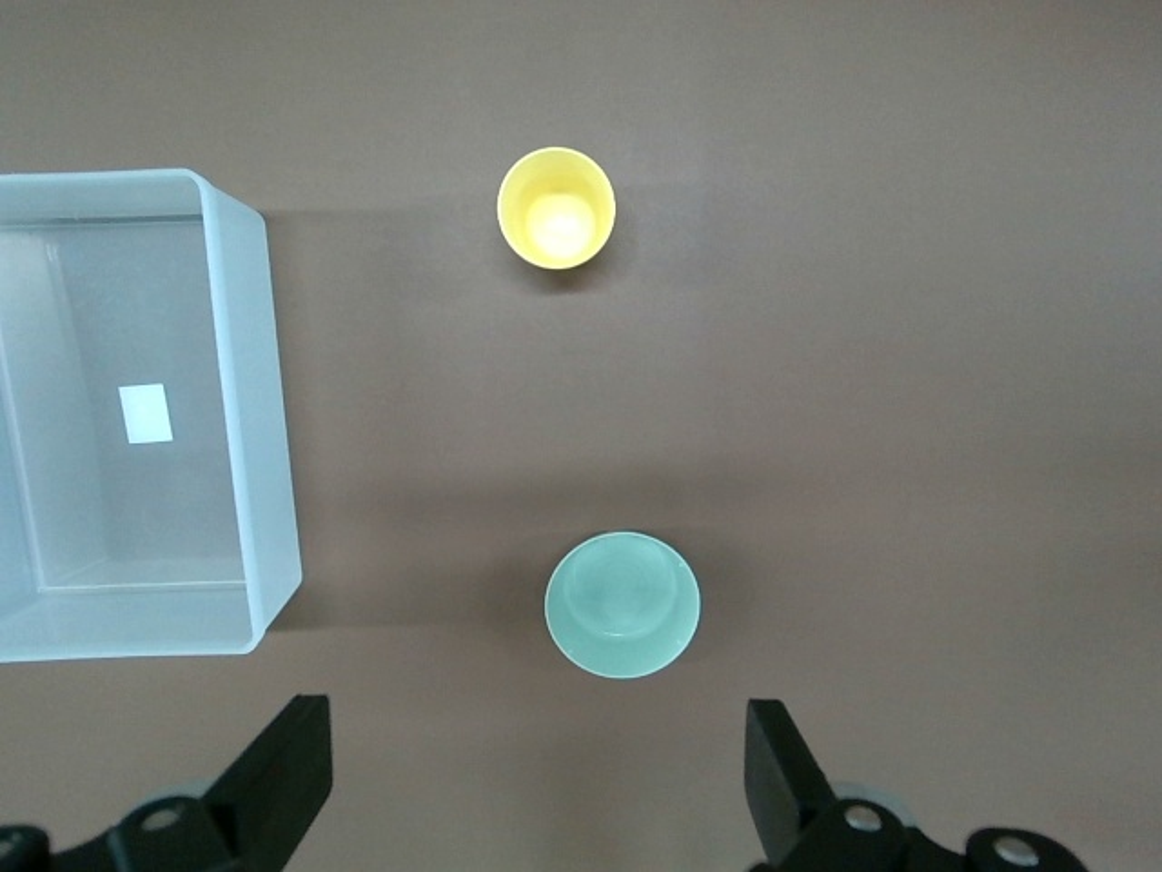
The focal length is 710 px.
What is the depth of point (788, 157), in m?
0.53
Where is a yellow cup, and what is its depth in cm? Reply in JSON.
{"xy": [554, 204], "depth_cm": 53.4}
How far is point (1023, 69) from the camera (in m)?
0.52
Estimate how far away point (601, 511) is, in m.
0.58
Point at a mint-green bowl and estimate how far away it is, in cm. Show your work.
Location: (623, 604)
Edge pixels: (545, 605), (699, 605)
Apparent span = 699 - 545 = 154 px
True span ≈ 12.5 cm
Depth = focal length · true span / apparent span = 710 · 12.5 / 154 = 57.6 cm
